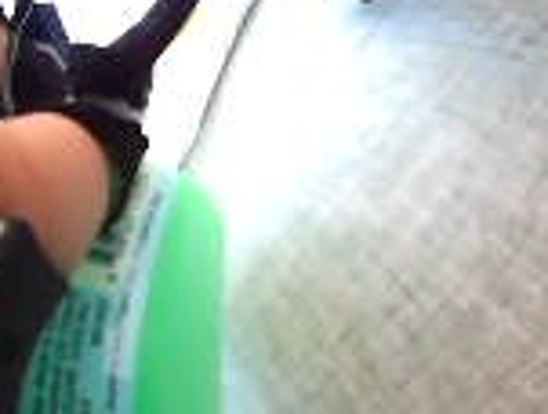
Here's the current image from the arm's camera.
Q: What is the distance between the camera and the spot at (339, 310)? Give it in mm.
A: 66
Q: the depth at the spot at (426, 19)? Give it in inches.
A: 3
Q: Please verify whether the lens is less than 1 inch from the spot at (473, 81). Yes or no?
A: no
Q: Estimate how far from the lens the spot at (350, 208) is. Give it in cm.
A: 7
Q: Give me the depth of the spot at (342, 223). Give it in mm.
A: 74
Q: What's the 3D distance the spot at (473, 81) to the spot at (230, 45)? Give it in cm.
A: 20
